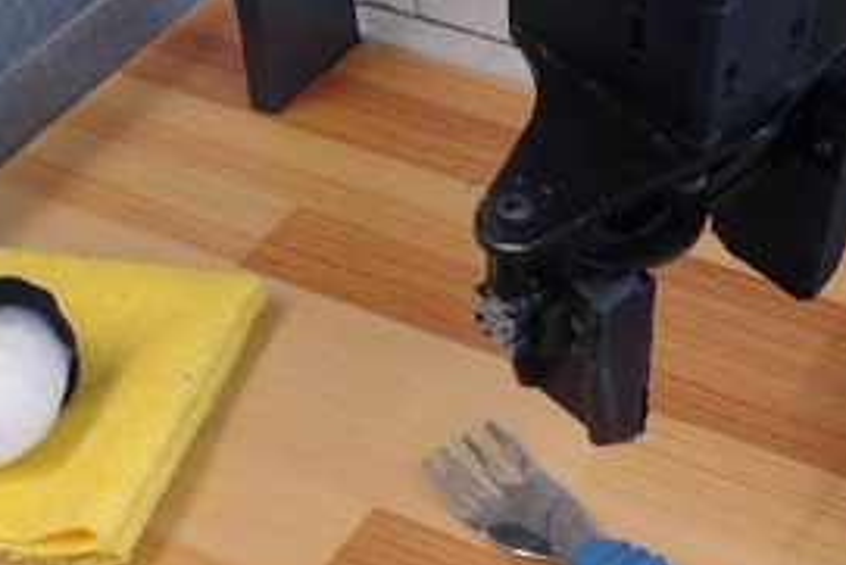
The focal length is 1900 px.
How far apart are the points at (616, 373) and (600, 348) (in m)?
0.01
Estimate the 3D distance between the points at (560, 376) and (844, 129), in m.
0.07
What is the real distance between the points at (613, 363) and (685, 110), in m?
0.05
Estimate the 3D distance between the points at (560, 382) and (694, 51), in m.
0.08
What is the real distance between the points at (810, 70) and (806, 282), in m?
0.06
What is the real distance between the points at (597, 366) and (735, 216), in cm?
7.4
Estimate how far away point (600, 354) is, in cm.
32.0
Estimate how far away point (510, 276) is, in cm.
30.7
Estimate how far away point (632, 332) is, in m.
0.32
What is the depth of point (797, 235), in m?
0.37
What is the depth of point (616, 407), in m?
0.34
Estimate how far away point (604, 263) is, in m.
0.32
